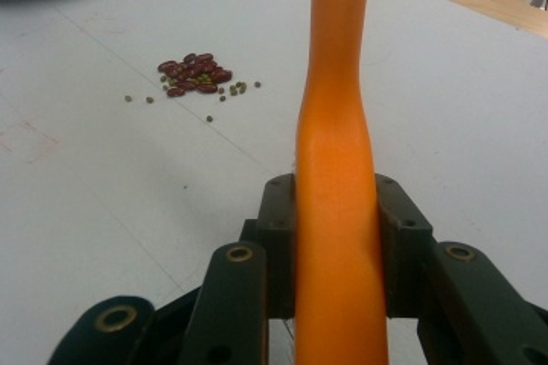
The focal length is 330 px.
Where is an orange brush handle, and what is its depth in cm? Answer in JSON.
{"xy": [341, 332], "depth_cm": 7.4}
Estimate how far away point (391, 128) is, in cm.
25.6
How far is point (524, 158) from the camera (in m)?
0.240
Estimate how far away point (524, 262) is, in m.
0.197
